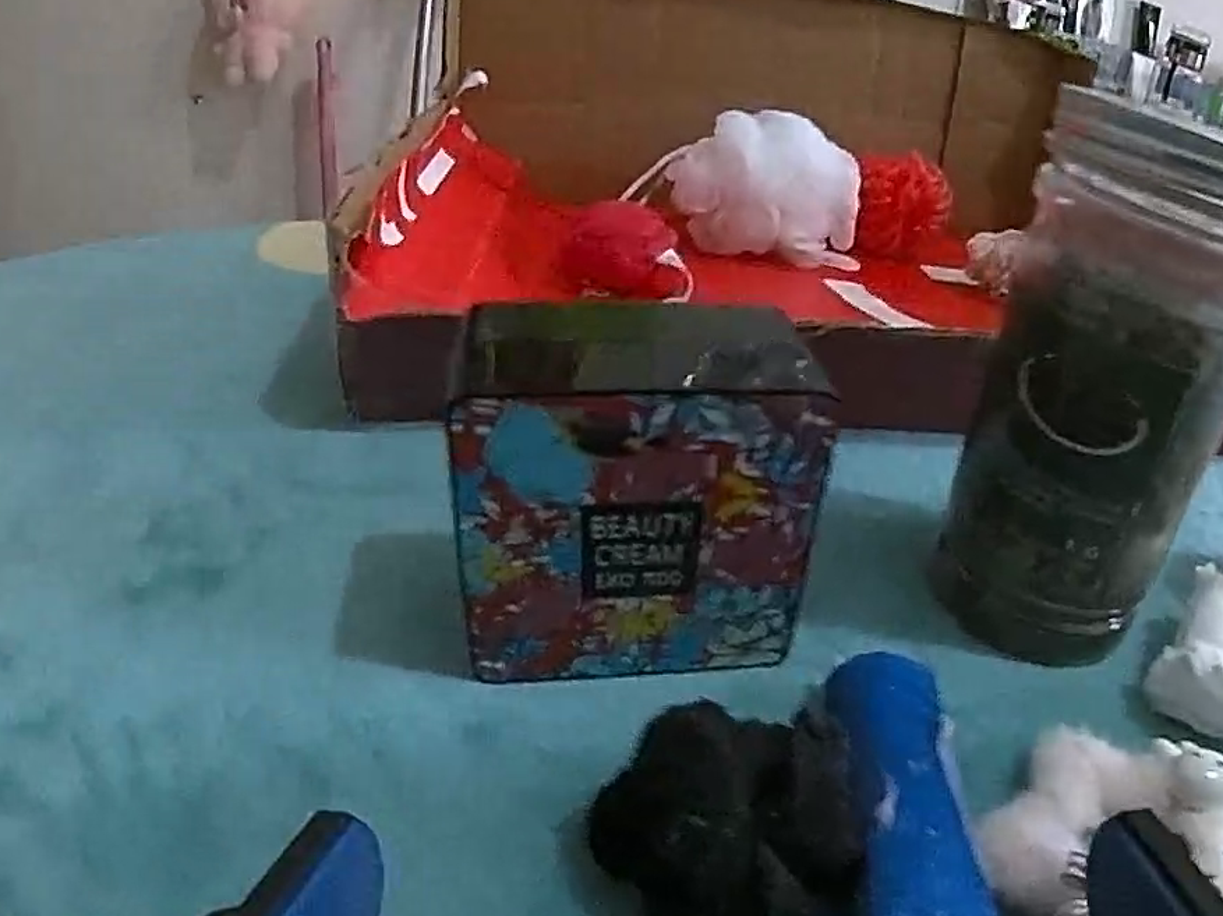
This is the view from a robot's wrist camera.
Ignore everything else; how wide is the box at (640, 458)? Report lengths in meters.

~0.067 m

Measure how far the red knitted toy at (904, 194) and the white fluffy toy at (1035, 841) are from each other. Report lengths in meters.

~0.358 m

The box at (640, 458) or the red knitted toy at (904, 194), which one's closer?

the box

